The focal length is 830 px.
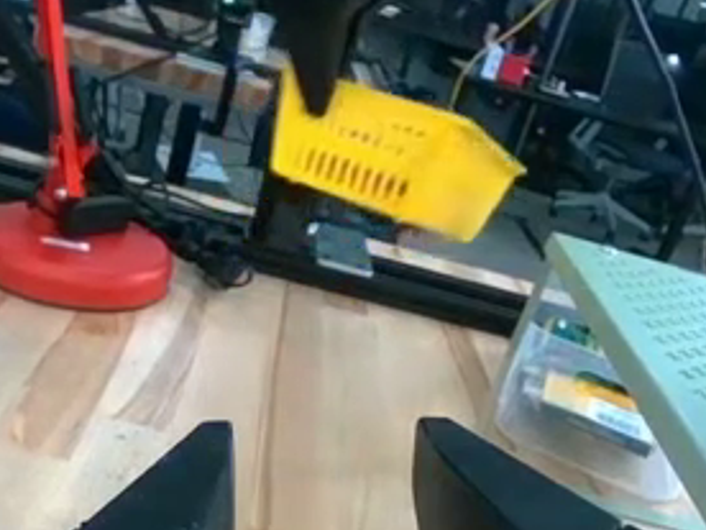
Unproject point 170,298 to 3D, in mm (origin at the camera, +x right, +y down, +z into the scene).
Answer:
(-138, 25, 613)

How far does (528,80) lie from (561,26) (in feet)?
0.917

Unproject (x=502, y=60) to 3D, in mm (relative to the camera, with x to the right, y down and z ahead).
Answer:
(657, -912, 3898)

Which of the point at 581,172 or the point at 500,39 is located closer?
the point at 500,39

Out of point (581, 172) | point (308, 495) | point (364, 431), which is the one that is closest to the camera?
point (308, 495)

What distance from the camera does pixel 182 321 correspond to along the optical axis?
58.3cm

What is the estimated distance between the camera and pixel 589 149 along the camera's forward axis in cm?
428.1

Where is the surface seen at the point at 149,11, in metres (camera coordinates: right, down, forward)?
(-0.462, -0.569, 1.877)

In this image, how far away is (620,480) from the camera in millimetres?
557

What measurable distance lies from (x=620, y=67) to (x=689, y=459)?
4.026 metres

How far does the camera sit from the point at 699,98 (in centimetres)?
441.7

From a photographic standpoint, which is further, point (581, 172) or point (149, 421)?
point (581, 172)

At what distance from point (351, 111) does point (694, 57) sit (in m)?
4.419

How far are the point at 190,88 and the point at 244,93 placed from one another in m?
0.115

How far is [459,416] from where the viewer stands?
0.576 m

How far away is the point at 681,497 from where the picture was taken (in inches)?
21.98

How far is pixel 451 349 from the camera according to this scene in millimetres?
685

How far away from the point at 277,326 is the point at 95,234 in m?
0.152

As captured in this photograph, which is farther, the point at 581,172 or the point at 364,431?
the point at 581,172

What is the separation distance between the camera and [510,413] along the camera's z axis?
22.54 inches

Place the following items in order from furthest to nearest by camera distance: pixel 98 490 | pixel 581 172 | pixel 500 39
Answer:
1. pixel 581 172
2. pixel 500 39
3. pixel 98 490

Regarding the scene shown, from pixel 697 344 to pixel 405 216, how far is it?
0.160 meters

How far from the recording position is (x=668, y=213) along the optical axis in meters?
4.414
